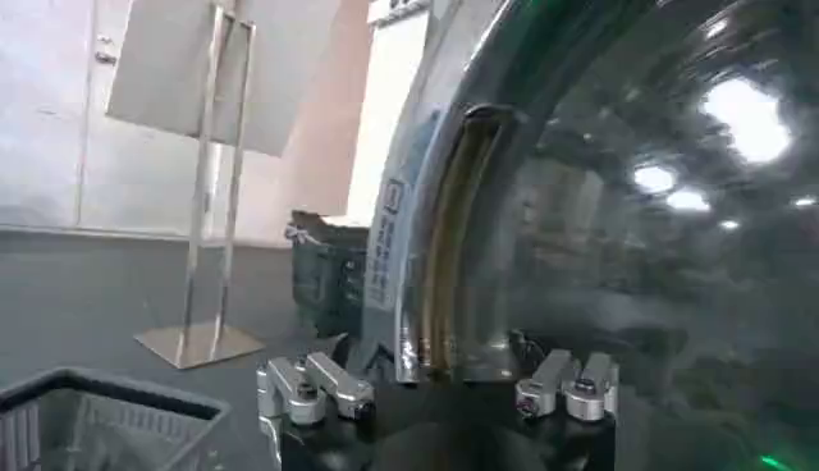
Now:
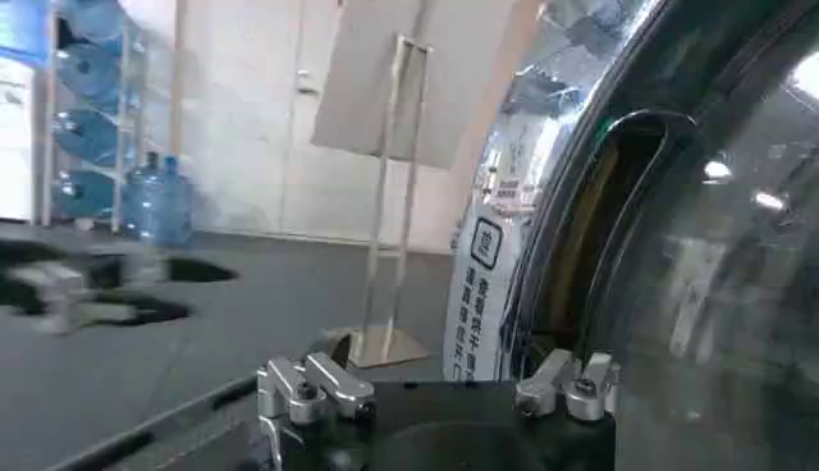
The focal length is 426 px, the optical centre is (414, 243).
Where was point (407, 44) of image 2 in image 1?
[227, 18]
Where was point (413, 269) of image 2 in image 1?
[241, 264]
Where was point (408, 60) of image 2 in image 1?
[229, 37]
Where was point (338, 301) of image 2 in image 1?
[154, 301]
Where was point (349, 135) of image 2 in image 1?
[159, 111]
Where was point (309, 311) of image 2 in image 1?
[114, 315]
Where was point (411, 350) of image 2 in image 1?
[242, 344]
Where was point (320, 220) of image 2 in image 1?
[132, 213]
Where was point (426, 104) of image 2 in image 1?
[251, 85]
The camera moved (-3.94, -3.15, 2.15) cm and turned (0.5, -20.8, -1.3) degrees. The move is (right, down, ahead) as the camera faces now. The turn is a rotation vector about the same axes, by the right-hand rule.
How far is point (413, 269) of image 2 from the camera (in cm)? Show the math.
Same point in image 1: (241, 264)
Lens distortion: small
With the camera's turn undone = (241, 264) rotated by (-0.5, 20.8, 1.3) degrees = (404, 264)
Disparity in x = 404 - 413 = -9 px, too small to triangulate
Depth by eye ~ 284.8 cm
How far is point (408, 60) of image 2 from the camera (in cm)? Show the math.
Same point in image 1: (229, 37)
Lens distortion: small
With the camera's turn undone = (229, 37) rotated by (-0.5, 20.8, 1.3) degrees = (399, 56)
Disparity in x = 399 - 408 = -9 px, too small to triangulate
Depth by eye ~ 139.4 cm
